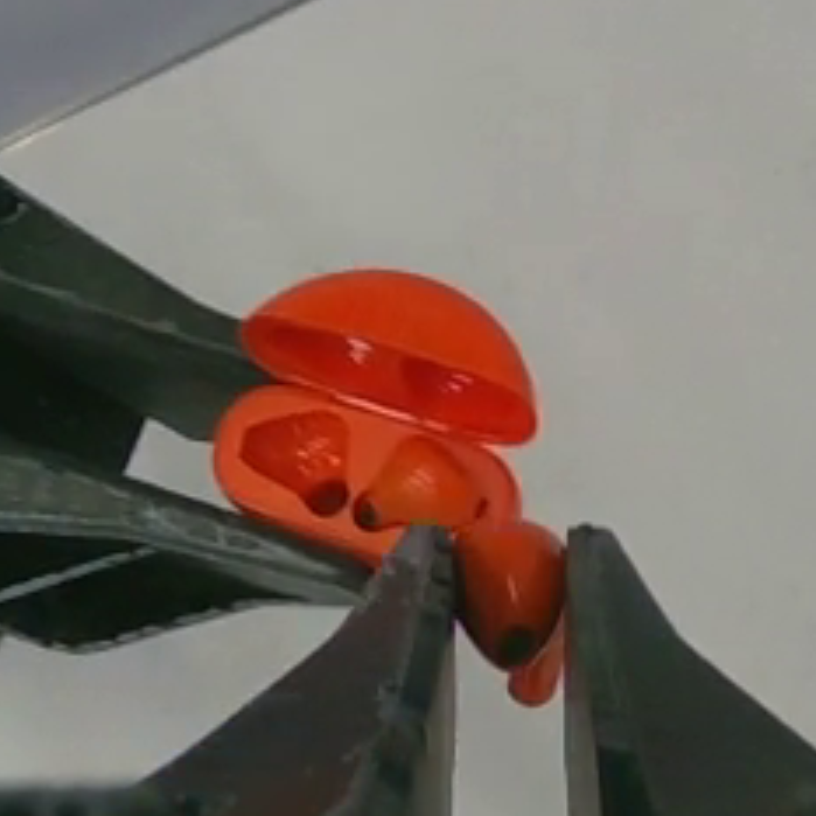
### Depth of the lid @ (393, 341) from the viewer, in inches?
7.9 inches.

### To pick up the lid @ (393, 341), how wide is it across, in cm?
2.1 centimetres.

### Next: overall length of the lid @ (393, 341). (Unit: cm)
4.0 centimetres.

